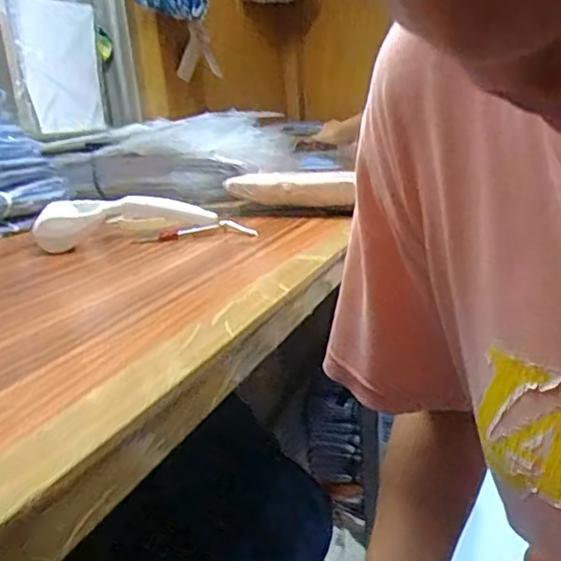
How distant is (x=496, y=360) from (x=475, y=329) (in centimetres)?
1.8

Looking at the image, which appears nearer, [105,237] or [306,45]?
[105,237]

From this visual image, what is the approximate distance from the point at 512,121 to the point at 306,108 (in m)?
2.204

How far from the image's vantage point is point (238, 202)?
822mm

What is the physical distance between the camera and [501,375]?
0.256 meters

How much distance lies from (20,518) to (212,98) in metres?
1.539

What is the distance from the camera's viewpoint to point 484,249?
0.253 m

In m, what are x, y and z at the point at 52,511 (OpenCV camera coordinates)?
(-0.081, 0.082, 0.213)

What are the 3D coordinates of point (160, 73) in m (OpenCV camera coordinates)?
(-0.297, -0.516, 1.574)

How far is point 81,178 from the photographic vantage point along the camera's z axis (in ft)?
2.923

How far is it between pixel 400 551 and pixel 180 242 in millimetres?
387

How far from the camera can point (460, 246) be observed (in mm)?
263

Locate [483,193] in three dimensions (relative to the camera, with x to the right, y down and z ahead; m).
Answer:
(0.085, -0.037, 0.248)

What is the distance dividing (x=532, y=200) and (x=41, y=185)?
2.422 feet

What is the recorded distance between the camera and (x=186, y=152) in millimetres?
906

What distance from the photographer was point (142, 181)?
0.877 meters

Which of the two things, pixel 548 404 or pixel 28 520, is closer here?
pixel 28 520

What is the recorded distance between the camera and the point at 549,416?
9.41 inches

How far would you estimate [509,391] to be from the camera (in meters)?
0.252

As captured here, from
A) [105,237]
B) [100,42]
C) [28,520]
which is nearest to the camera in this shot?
[28,520]

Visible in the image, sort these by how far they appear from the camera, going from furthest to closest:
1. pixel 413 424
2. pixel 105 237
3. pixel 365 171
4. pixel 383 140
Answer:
1. pixel 105 237
2. pixel 413 424
3. pixel 365 171
4. pixel 383 140

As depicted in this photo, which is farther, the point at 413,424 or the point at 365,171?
the point at 413,424

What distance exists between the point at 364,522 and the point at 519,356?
0.695 meters
